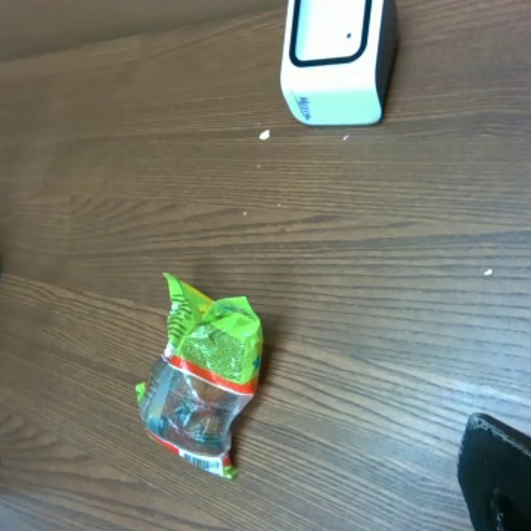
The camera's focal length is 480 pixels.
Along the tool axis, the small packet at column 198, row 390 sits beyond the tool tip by 10in.
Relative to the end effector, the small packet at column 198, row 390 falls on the left.
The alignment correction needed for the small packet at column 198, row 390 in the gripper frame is 1in left and 8in down.
